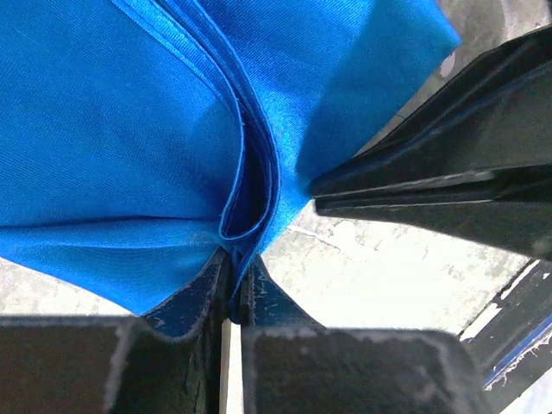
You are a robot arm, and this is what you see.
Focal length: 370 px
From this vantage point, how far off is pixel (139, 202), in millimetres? 126 millimetres.
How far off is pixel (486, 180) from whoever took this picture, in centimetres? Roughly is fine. 10 centimetres.
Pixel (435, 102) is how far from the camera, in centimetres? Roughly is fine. 12 centimetres.
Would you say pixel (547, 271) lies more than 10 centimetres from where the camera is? Yes.
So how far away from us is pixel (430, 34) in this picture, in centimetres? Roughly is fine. 13 centimetres.
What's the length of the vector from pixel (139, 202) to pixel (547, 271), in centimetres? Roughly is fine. 24 centimetres.
